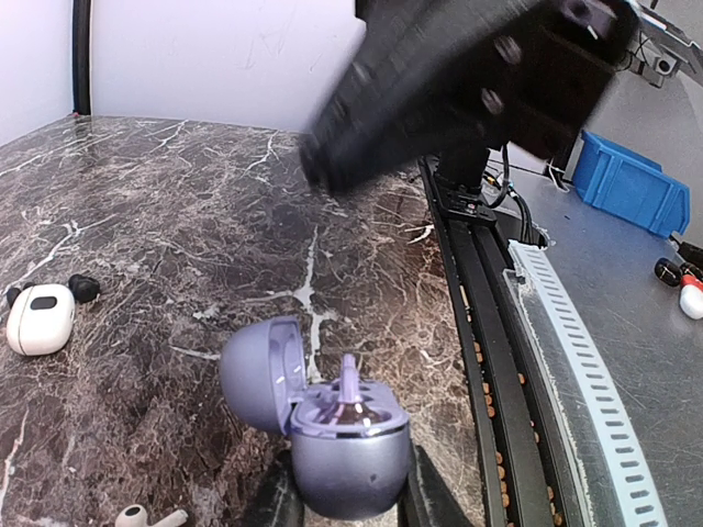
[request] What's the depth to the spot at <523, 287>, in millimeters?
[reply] 310 millimeters
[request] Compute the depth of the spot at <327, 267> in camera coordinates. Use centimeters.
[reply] 29.7 centimeters
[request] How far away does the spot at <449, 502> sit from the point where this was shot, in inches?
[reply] 2.5 inches
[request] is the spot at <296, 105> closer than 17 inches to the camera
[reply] no
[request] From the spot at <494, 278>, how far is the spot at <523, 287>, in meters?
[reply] 0.028 meters
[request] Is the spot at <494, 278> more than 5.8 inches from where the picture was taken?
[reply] yes
